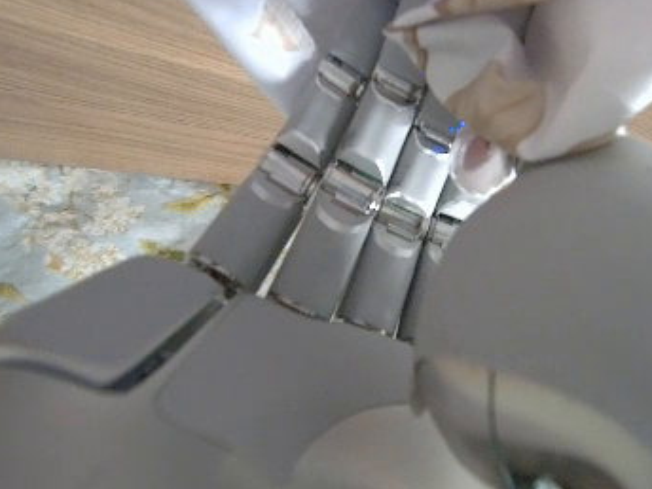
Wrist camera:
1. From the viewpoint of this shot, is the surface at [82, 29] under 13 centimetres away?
no
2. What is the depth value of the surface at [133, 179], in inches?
18.8 inches or so.
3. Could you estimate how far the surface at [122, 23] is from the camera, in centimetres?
It's roughly 30.9 centimetres from the lens.
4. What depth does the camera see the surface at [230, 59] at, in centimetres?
34.3 centimetres from the camera.
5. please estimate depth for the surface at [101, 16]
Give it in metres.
0.303 metres or so.
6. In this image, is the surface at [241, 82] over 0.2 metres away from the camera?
yes
